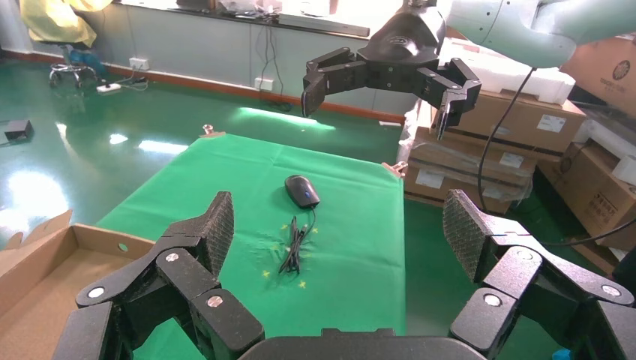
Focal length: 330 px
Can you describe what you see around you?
A table covered in green cloth stands in a room with a shiny green floor, and a black computer mouse with a bundled cord lies on it. An open cardboard box is on the left, and more cardboard boxes are stacked on the right. Another robot arm with a black gripper reaches in from the top.

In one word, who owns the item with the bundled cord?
Unknown

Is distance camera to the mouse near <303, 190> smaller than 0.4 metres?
Nope

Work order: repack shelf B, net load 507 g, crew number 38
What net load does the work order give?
The work order gives a net load of 507 g.

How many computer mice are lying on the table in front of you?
There is one computer mouse on the table.

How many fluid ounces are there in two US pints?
32 fluid ounces

